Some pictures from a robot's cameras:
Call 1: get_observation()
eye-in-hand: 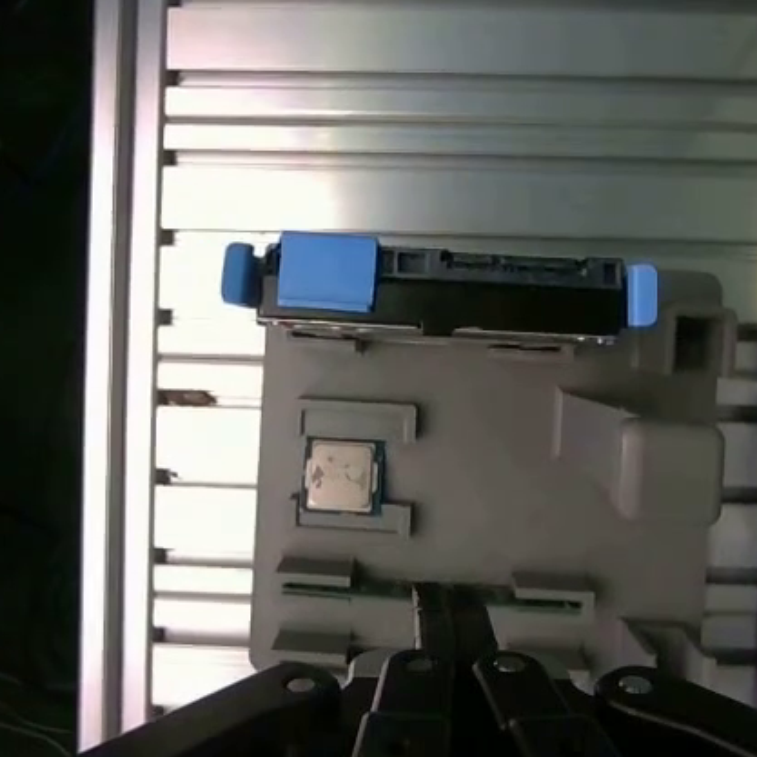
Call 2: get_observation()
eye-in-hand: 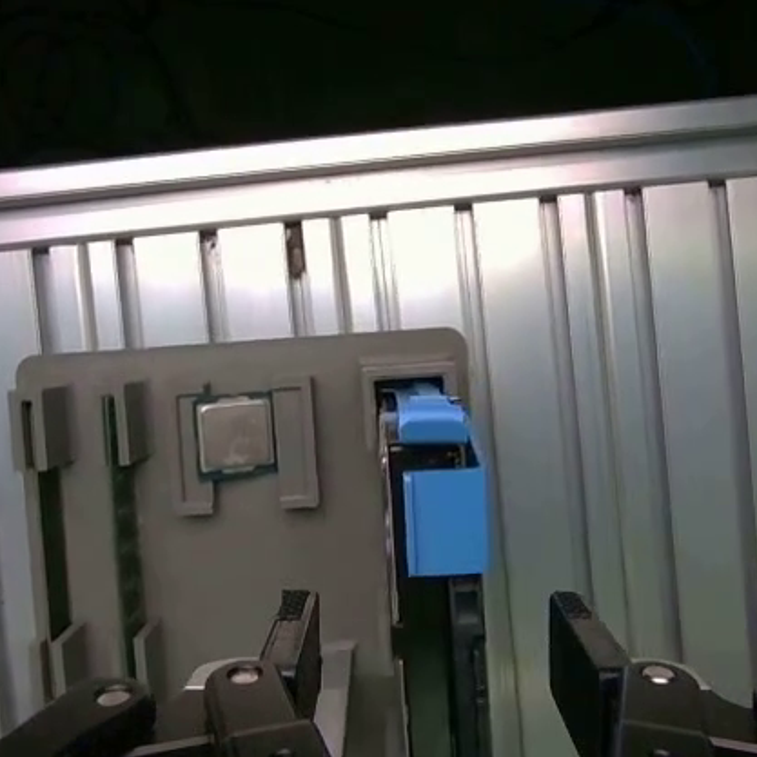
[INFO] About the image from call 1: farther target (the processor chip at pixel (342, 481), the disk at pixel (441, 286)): The processor chip.
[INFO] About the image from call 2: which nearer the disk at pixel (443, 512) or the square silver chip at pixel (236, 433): The disk.
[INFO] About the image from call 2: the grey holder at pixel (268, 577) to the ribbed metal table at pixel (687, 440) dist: 8 in.
